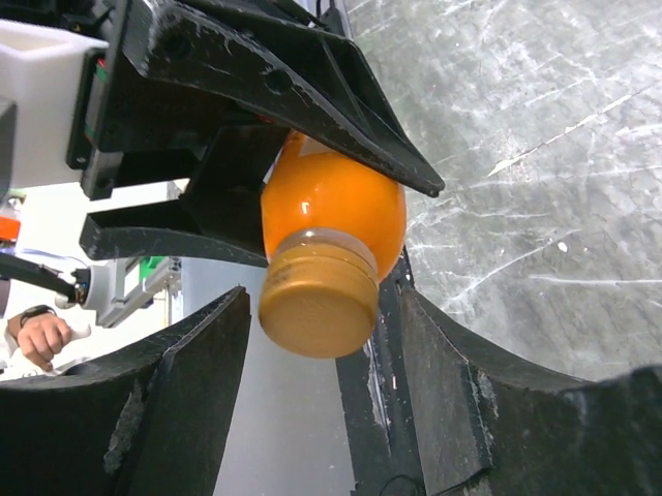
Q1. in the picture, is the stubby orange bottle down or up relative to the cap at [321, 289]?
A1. up

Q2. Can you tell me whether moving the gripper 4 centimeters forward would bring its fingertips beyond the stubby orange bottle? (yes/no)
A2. Yes.

